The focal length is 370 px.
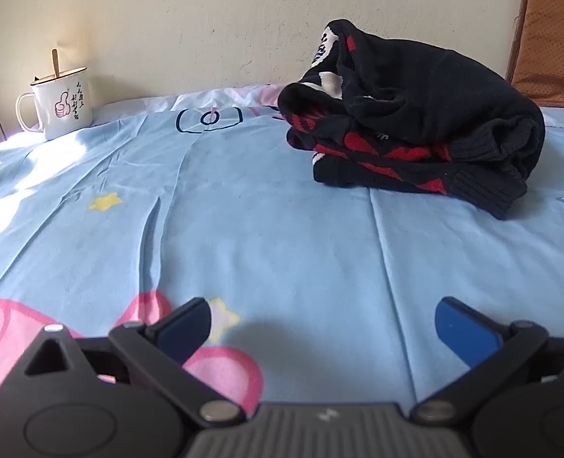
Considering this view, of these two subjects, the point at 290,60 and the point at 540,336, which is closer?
the point at 540,336

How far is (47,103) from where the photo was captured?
0.40m

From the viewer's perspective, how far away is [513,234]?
198 mm

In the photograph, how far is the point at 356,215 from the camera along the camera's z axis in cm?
22.9

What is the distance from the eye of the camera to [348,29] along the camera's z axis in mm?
294

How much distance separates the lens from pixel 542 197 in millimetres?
228

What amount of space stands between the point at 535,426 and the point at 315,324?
0.12 m

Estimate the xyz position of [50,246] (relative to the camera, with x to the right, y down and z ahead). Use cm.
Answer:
(-16.4, 1.3, 22.2)

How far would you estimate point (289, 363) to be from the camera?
0.15 m

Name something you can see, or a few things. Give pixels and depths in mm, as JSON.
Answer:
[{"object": "black knitted sweater", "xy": [416, 124], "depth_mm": 230}, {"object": "white enamel mug", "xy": [58, 108], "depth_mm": 407}, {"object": "light blue bed sheet", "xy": [295, 232], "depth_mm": 219}]

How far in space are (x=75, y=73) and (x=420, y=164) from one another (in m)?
0.44

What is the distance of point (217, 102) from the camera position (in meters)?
0.45

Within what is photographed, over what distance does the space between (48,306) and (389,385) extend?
182 millimetres

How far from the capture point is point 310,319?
0.17 meters

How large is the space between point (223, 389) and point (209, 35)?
445 mm

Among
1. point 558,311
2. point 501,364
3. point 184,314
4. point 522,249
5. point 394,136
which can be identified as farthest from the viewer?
point 394,136

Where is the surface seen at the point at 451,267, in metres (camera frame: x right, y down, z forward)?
(0.091, 0.021, 0.183)

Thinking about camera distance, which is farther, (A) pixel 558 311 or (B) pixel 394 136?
(B) pixel 394 136
